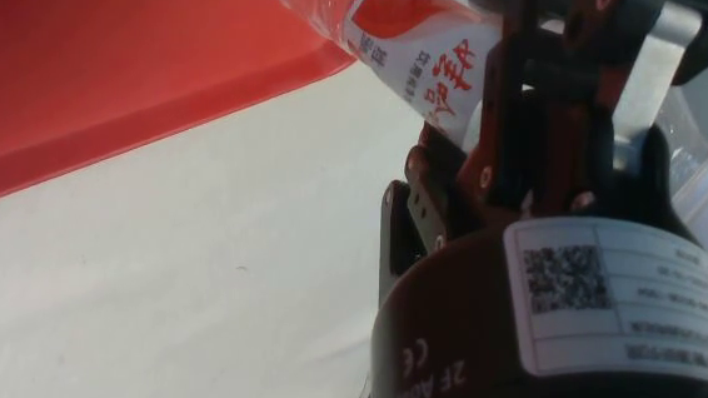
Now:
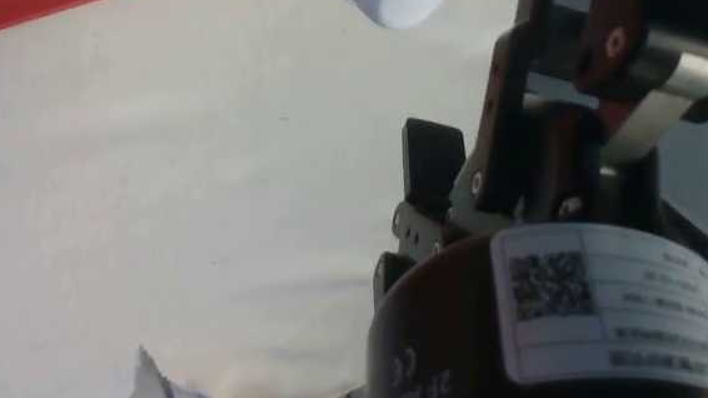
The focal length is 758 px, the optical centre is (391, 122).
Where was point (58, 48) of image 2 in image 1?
[33, 208]
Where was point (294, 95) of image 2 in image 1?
[263, 238]
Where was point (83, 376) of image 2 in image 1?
out of view
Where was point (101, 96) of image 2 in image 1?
[67, 259]
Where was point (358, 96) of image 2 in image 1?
[321, 233]
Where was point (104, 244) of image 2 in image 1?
out of view
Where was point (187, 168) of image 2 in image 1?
[137, 329]
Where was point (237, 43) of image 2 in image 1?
[222, 187]
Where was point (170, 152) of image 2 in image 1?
[124, 313]
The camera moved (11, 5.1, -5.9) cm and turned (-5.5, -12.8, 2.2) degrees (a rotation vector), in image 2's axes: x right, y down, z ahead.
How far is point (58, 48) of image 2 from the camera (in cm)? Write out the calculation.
Same point in image 1: (33, 208)
Lens distortion: small
With the camera's turn undone = (33, 208) rotated by (5.5, 12.8, -2.2) degrees = (227, 140)
Disparity in x = 227 - 58 = 169 px
Pixels from centre = 227 - 391 = -164 px
Depth = (focal length · move right - pixels from centre · move ahead) / disparity = (758 · 11 - (-164) · (-5.9)) / 169 = (8338 - 967.6) / 169 = 7370.4 / 169 = 43.6 cm
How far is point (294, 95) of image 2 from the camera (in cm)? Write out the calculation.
Same point in image 1: (263, 238)
Lens distortion: small
With the camera's turn undone = (263, 238) rotated by (5.5, 12.8, -2.2) degrees = (437, 165)
Disparity in x = 437 - 294 = 143 px
Pixels from centre = 437 - 391 = 46 px
Depth = (focal length · move right - pixels from centre · move ahead) / disparity = (758 · 11 - 46 · (-5.9)) / 143 = (8338 - (-271.4)) / 143 = 8609.4 / 143 = 60.2 cm
